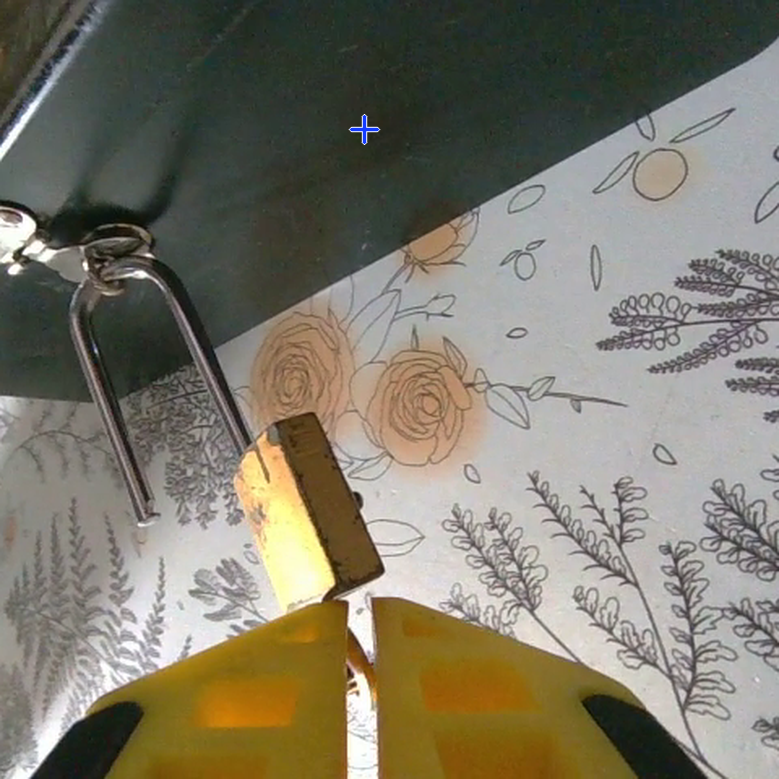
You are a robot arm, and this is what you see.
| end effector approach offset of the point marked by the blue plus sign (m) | 0.044 |
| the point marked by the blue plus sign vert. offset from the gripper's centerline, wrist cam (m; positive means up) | +0.066 |
